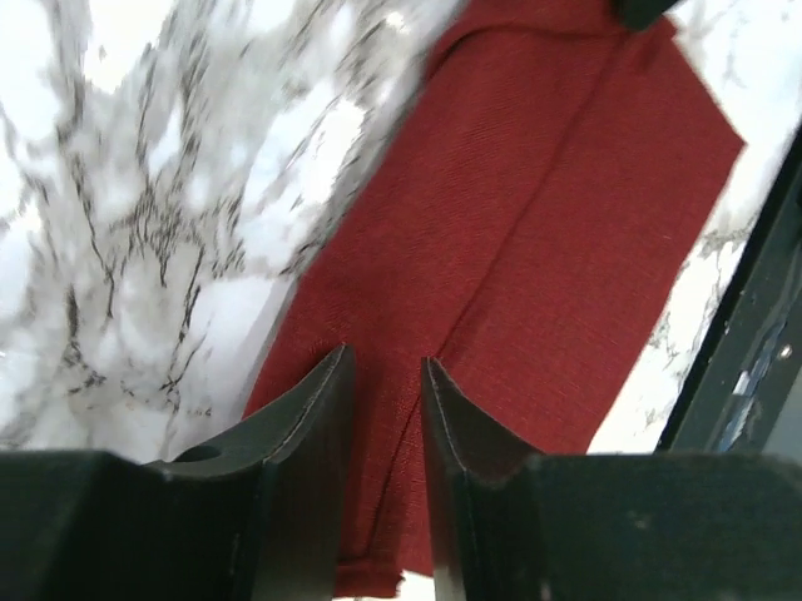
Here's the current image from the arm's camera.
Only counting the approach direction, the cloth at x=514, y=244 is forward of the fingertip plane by 58 millimeters.
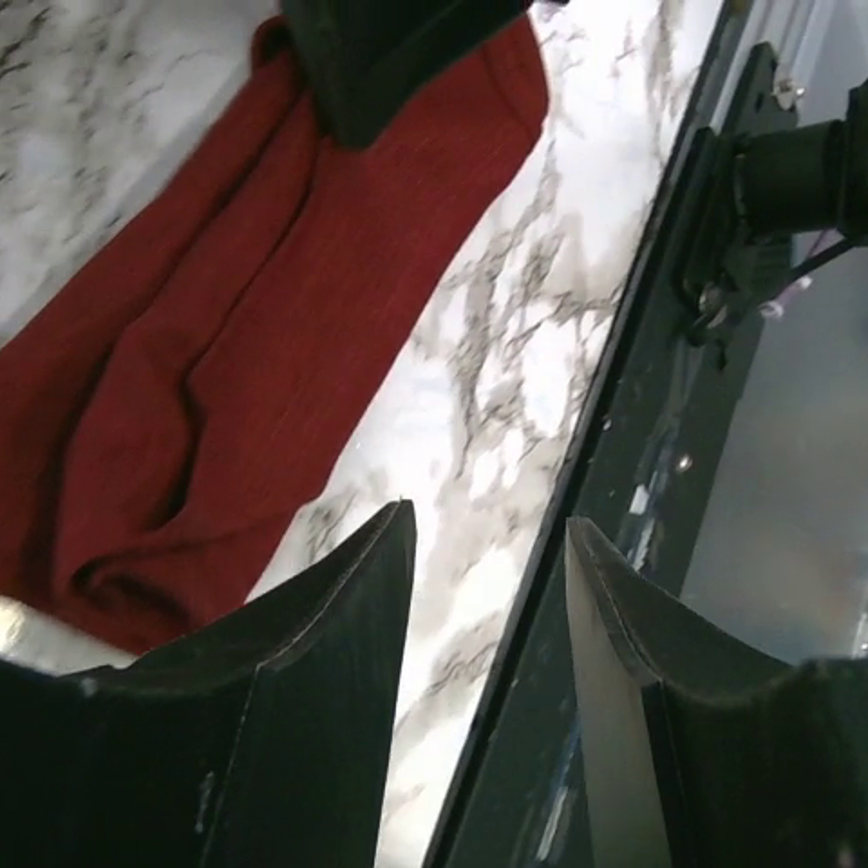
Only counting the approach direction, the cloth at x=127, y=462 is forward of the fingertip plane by 28 millimeters.
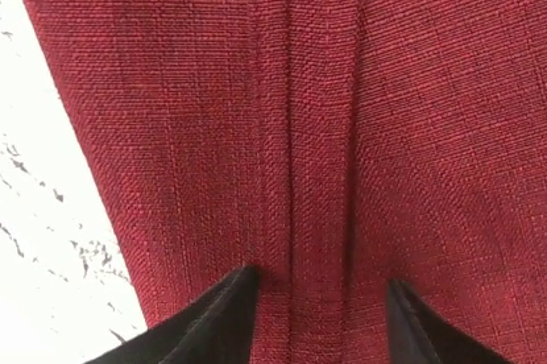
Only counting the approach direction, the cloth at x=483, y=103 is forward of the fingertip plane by 22 millimeters.
